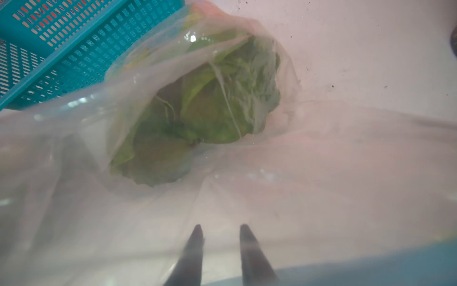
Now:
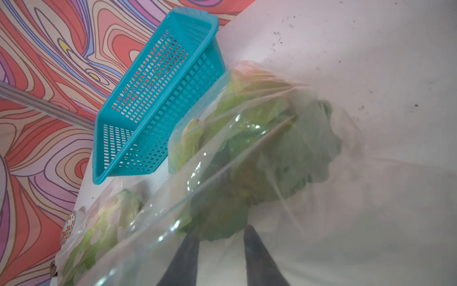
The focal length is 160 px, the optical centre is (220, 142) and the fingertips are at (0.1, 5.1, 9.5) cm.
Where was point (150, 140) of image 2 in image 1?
[79, 73]
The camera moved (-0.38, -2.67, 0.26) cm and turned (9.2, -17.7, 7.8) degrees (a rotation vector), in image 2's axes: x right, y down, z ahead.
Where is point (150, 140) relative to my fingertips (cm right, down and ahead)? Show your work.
In image 1: (79, 73)
Lens distortion: small, but non-square pixels can throw off triangulation
Depth by eye: about 30.8 cm
Right of the camera = (x - centre x) * depth / focal length = (150 - 220) * 30.8 / 160 = -13.5 cm
Down from the camera = (y - centre y) * depth / focal length = (140 - 142) * 30.8 / 160 = -0.4 cm
From the fingertips = (right, down, depth) - fingertips = (-13.5, -0.4, 30.8) - (0.1, 5.1, 9.5) = (-13.6, -5.5, 21.3) cm
Would the fingertips close on that exact spot? no
